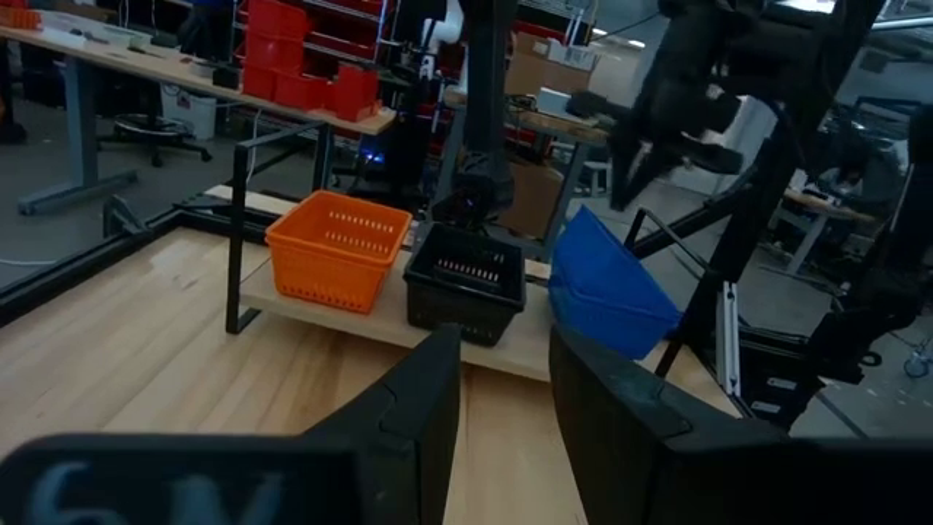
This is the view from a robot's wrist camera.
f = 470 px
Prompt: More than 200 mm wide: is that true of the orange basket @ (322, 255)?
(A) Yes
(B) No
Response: B

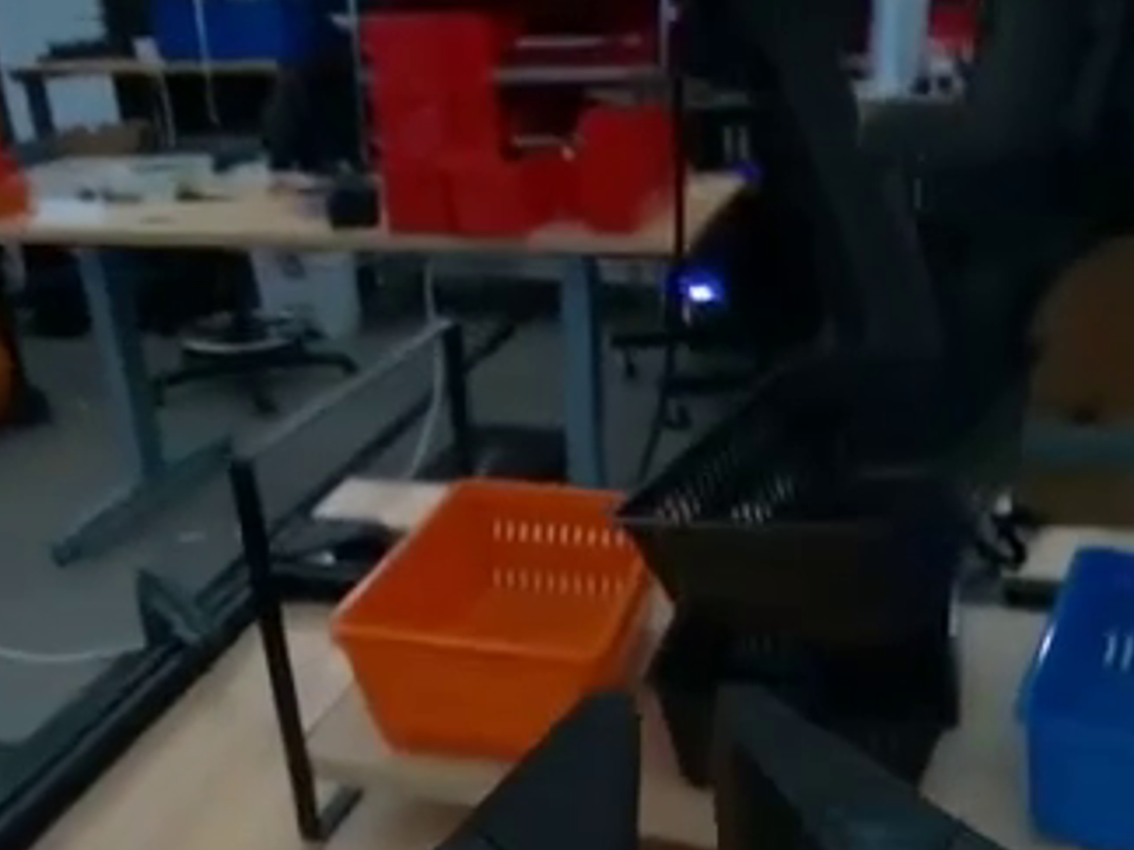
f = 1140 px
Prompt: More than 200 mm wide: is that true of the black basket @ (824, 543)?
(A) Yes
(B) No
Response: B

